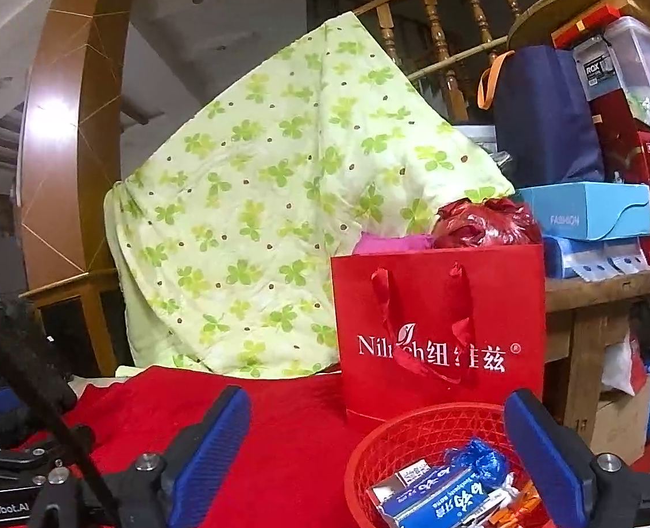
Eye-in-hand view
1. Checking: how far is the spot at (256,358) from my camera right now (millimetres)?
1103
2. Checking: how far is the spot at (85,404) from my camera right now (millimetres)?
797
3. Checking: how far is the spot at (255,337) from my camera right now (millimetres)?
1153
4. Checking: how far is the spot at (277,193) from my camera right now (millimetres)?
1286
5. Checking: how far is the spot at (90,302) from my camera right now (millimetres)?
1089
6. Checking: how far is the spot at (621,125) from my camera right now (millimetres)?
543
